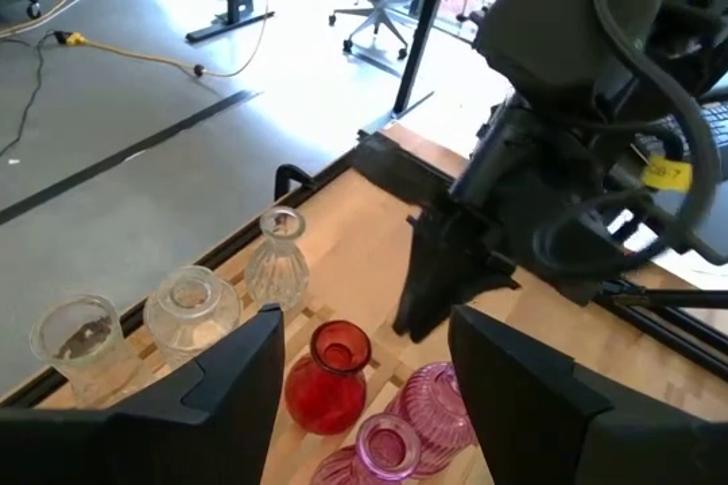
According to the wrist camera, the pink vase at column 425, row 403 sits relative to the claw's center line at 0.150 m down.
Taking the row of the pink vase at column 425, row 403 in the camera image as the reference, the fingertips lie above it.
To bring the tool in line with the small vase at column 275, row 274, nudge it left.
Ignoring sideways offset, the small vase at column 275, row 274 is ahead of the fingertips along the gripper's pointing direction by 0.268 m.
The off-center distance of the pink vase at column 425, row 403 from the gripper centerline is 0.058 m to the right.
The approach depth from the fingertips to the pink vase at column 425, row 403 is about 0.150 m.
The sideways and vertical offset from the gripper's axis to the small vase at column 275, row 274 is 0.057 m to the left and 0.104 m down.
